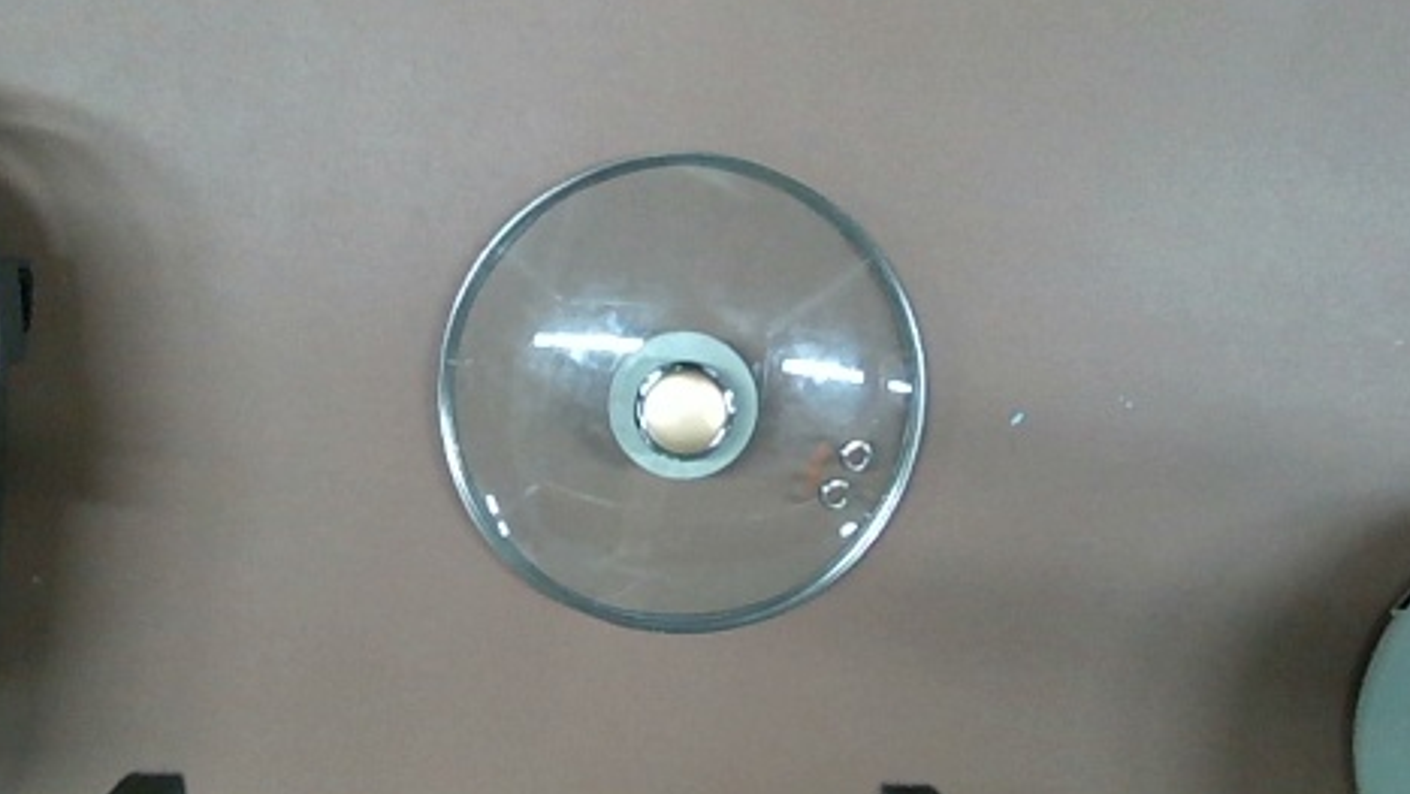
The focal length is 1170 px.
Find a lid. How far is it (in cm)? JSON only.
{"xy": [680, 378], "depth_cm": 52.6}
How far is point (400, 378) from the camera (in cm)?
59.5
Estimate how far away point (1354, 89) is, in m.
0.56
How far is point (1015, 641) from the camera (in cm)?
59.9
